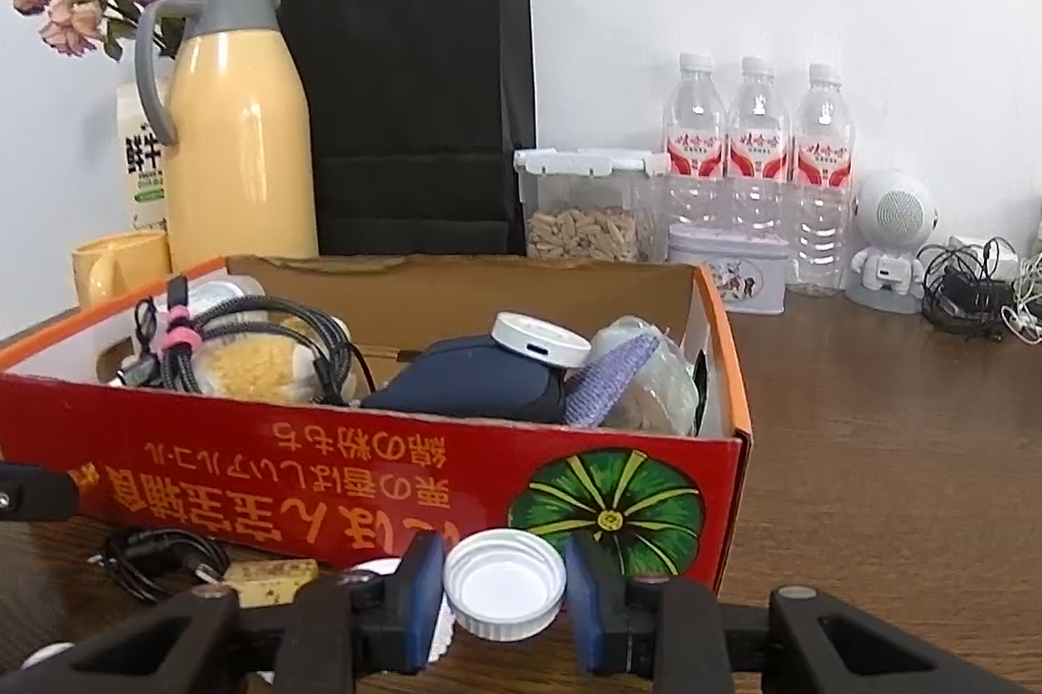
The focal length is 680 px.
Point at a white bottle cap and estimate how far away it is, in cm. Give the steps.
Position in the image: (530, 336)
Edge pixels: (494, 323), (587, 358)
Span in the image = sqrt((587 - 494)^2 + (358 - 323)^2) = 99 px
Actual span ≈ 3.9 cm
Distance from the camera = focal length * actual span / span in the image = 680 * 3.9 / 99 = 26.8 cm
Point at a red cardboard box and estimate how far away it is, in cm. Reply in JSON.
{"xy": [339, 487], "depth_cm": 21.6}
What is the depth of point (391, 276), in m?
0.430
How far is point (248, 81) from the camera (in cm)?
49.6
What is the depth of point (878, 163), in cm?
58.3
